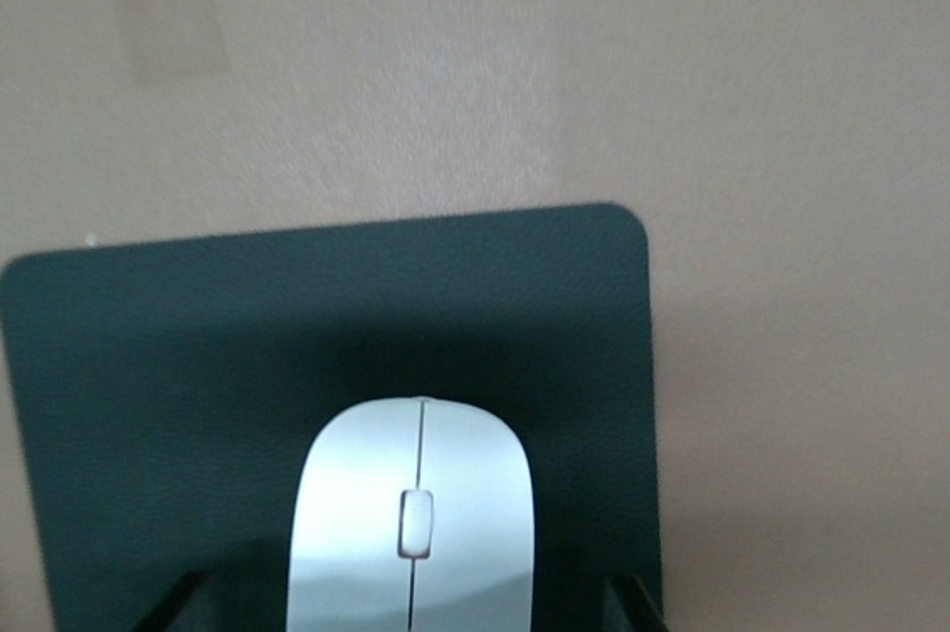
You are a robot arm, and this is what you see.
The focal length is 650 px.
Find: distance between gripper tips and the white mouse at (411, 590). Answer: 0.018 metres
